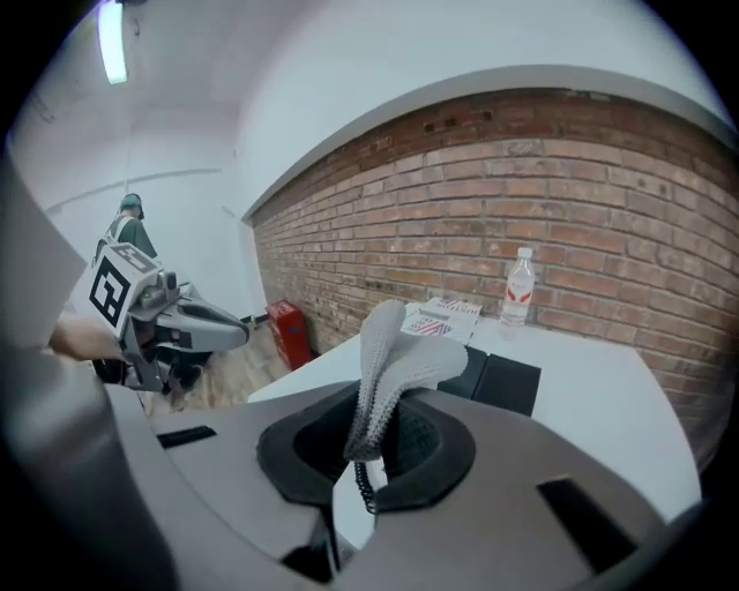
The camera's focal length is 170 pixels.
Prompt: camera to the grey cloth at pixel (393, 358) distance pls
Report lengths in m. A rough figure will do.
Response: 0.10 m

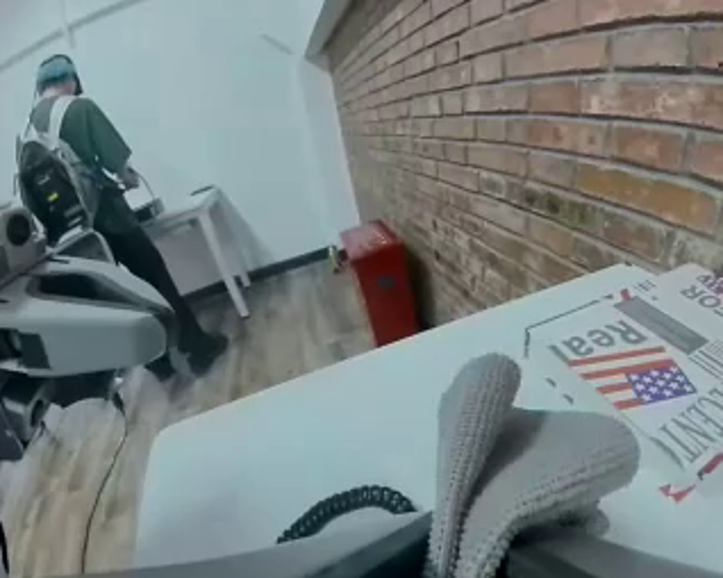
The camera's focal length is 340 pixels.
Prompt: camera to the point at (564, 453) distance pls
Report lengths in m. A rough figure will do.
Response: 0.08 m

